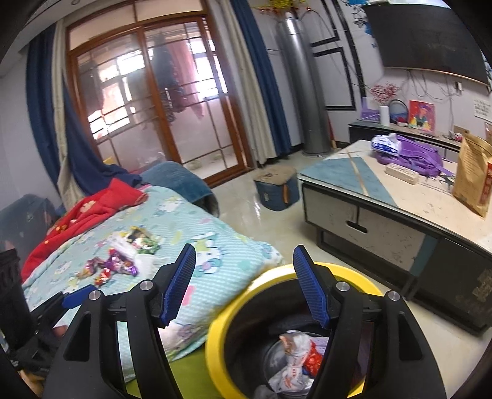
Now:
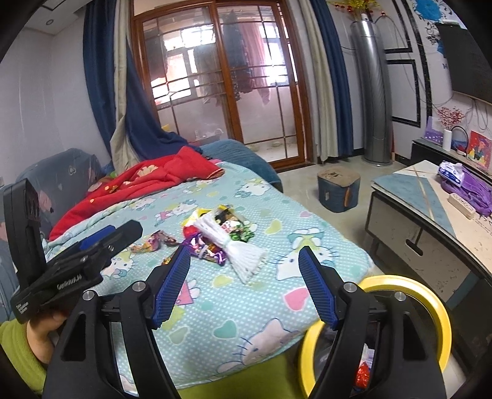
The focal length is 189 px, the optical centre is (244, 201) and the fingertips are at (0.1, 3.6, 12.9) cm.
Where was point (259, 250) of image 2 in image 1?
[158, 259]
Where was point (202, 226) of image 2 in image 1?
[116, 247]
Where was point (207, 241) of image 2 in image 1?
[123, 258]
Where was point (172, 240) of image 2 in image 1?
[102, 263]
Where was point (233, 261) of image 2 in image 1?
[138, 271]
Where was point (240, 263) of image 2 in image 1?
[143, 271]
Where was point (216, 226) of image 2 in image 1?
[126, 244]
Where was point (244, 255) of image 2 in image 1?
[147, 265]
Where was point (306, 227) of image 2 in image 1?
[203, 232]
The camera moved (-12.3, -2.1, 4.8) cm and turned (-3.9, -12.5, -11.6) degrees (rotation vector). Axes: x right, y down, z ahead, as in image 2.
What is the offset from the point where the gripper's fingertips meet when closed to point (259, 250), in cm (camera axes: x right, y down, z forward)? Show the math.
Same point in image 1: (158, 259)
Lens distortion: too large to triangulate
Depth ≈ 25.9 cm
Right of the camera ≈ 2.1 cm
Down from the camera ≈ 6.9 cm
From the fingertips = (right, down, depth) − fingertips = (2.1, 6.9, 25.9) − (0.1, 3.6, 12.9) = (2.0, 3.3, 13.0) cm
Between the fingers? no
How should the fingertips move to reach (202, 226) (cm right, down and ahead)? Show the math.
Same point in image 1: (116, 247)
Lens distortion: too large to triangulate
Depth ≈ 30.7 cm
Right of the camera ≈ -7.0 cm
Down from the camera ≈ 4.2 cm
From the fingertips = (right, down, depth) − fingertips = (-7.0, 4.2, 30.7) − (0.1, 3.6, 12.9) = (-7.1, 0.6, 17.8) cm
Between the fingers? no
